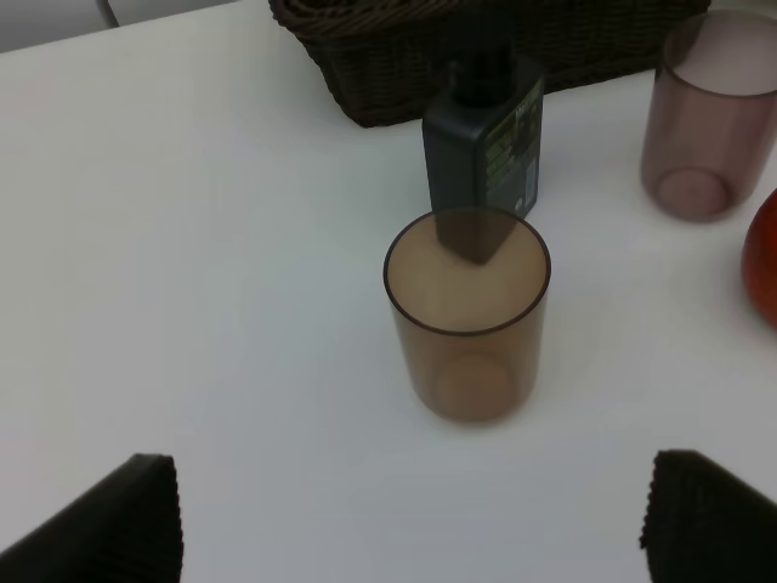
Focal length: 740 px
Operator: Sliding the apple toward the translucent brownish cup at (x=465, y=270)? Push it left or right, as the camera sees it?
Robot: left
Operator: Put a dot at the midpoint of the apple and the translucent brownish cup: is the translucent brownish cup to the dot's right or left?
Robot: left
